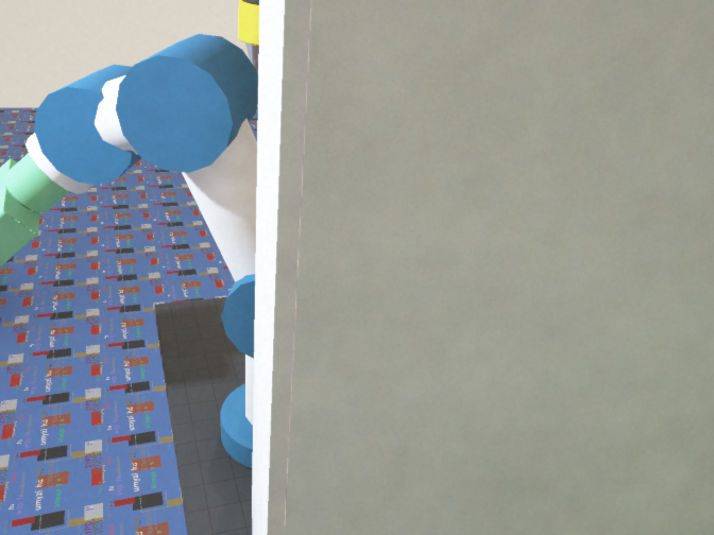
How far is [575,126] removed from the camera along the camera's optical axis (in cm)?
23.3

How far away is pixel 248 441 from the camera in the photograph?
681mm

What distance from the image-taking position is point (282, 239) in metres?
0.241

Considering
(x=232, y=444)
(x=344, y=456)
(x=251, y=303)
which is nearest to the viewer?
(x=344, y=456)

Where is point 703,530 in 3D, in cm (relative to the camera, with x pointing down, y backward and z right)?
(14.6, -36.5, 19.3)

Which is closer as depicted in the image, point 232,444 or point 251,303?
point 251,303

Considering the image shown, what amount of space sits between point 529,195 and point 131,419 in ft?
6.371

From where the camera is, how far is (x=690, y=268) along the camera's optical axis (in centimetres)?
27.3

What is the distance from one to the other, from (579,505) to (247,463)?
0.428m

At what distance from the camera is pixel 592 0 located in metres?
0.212

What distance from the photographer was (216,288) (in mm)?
2670

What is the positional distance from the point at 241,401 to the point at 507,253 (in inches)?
21.10

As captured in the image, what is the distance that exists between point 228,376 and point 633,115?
673mm

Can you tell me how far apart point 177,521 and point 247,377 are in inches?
46.03

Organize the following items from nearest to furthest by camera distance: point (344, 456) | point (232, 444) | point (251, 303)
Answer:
1. point (344, 456)
2. point (251, 303)
3. point (232, 444)

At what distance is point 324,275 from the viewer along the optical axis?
0.247 m

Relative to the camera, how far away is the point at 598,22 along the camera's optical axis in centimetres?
21.6

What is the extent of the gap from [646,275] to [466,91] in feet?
0.377

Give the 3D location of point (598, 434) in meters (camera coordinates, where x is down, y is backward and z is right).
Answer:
(0.080, -0.314, 0.115)

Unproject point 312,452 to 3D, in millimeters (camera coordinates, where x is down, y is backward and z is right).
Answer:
(82, -290, -20)

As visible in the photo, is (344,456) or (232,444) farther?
(232,444)

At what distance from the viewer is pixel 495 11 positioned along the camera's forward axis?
20.9cm
